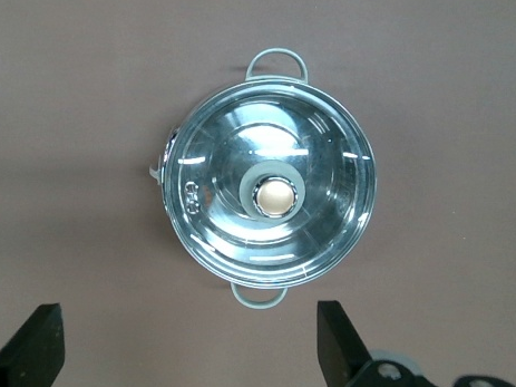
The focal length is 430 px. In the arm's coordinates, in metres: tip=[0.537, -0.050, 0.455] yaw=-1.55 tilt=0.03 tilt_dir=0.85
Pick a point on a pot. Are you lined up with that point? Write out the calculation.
Pot: pixel (264, 175)
Where the gripper would land: (213, 167)
Offset right in the picture: about 0.055 m
Offset up in the picture: about 0.007 m
Picture right, in the arm's axes = (cos(yaw), sin(yaw)) = (cos(-1.55), sin(-1.55)) = (0.021, -1.000)
Picture up, in the arm's axes = (-sin(yaw), cos(yaw)) = (1.000, 0.021)
Move = offset right * picture right + offset up * picture up = 0.055 * (0.021, -1.000) + 0.007 * (1.000, 0.021) = (0.008, -0.055) m
New position = tip + move = (0.537, -0.050) + (0.008, -0.055) = (0.545, -0.105) m
Distance to move = sqrt(0.008^2 + (-0.055)^2) = 0.056 m
Lined up (within 0.02 m)? 0.056 >= 0.02, so no
